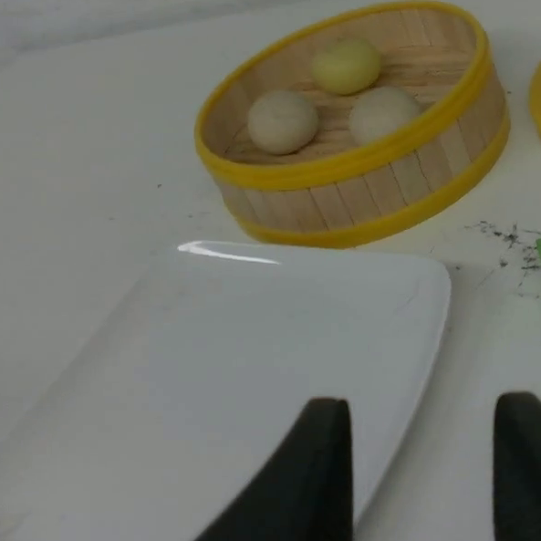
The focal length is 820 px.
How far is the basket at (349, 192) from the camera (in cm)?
49.9
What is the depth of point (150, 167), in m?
0.669
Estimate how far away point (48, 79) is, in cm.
89.7
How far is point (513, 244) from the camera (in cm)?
45.7
